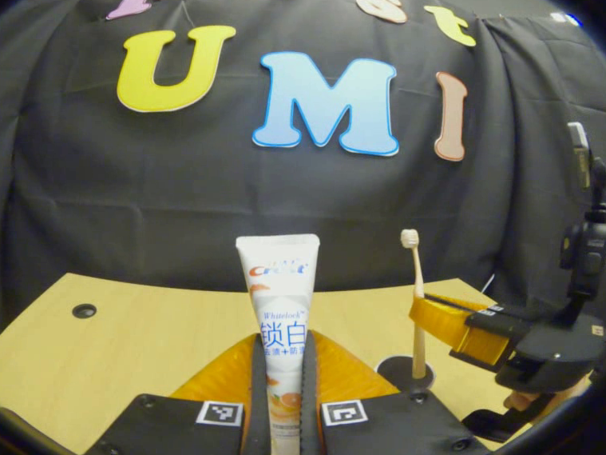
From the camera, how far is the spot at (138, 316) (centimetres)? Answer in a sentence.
Along the camera's viewing axis, the spot at (138, 316) is 43.4 centimetres out.
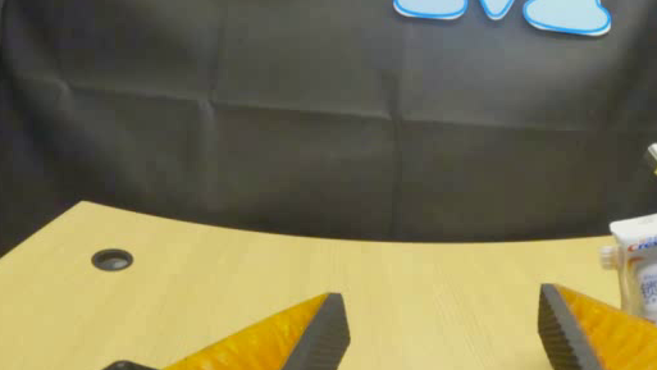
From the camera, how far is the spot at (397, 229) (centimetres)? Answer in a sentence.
Along the camera's viewing axis, the spot at (397, 229) is 75.7 centimetres out.
